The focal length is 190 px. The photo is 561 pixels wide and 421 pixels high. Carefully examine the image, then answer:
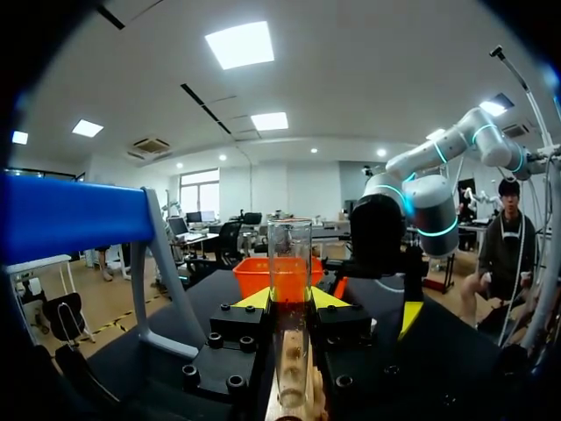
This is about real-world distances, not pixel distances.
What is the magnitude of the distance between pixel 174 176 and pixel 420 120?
276.87 inches

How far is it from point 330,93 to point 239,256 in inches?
96.99

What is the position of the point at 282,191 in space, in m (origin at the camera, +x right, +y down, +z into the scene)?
(-0.199, -0.798, 5.291)

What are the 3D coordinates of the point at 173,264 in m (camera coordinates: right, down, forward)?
(-0.156, 0.061, 0.212)

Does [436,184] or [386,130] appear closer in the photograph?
[436,184]

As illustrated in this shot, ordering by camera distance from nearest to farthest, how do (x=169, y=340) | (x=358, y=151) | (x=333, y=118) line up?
(x=169, y=340)
(x=333, y=118)
(x=358, y=151)

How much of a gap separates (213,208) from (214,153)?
1.907m

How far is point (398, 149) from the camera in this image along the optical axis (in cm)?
394.4

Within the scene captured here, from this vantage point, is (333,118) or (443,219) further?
(333,118)

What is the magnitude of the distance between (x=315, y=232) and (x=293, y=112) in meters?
2.064

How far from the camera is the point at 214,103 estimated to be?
2208mm

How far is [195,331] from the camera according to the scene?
8.06 inches

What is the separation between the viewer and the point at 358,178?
5268 mm

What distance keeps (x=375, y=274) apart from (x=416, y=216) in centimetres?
17.8

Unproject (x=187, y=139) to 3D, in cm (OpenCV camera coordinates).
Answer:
(-215.4, -169.5, 322.3)

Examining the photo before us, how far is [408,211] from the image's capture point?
32.1 cm

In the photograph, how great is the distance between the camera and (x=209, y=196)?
5.429m

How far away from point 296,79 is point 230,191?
4.062 metres

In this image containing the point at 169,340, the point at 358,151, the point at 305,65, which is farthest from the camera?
the point at 358,151

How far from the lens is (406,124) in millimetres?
2796

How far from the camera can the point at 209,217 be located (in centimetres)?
538.3

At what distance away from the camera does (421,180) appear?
0.993 ft

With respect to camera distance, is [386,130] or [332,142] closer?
[386,130]
